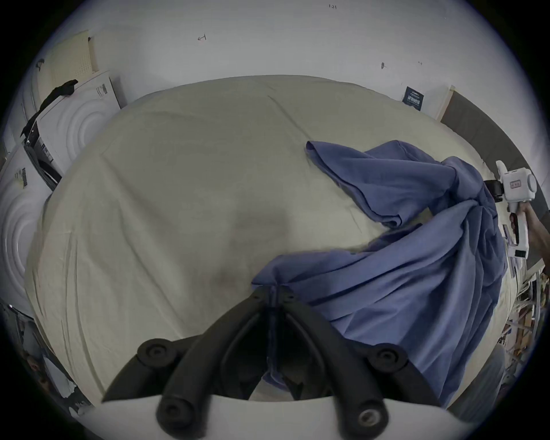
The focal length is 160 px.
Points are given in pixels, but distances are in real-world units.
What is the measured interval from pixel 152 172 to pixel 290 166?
17.5 centimetres

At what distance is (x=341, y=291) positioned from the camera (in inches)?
5.12

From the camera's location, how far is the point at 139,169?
0.171 meters

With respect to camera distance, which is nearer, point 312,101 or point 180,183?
point 180,183

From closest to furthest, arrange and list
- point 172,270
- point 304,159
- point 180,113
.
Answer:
point 172,270
point 304,159
point 180,113

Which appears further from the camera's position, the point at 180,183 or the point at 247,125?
the point at 247,125

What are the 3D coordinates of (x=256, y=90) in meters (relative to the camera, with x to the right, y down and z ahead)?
(-0.050, -0.350, 0.345)

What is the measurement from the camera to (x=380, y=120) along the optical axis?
286mm

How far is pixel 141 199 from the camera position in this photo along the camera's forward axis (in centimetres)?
14.3

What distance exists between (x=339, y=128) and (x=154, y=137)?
0.328 m

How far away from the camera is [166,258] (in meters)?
0.115

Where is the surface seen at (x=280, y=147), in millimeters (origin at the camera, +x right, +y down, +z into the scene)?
(7, -88, 185)

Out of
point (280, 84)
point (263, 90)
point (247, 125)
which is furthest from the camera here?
point (280, 84)

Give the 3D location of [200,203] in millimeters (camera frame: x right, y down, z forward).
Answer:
(-69, -16, 140)

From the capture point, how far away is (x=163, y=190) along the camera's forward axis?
0.148 m

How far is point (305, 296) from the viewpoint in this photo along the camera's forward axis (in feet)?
0.421

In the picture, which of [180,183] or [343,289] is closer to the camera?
[343,289]

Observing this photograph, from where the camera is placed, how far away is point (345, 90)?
435 millimetres

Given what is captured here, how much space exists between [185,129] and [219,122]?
0.199 ft

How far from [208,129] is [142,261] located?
0.677 ft

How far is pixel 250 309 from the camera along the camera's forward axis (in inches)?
3.18

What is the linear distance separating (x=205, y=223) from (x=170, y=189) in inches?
2.55
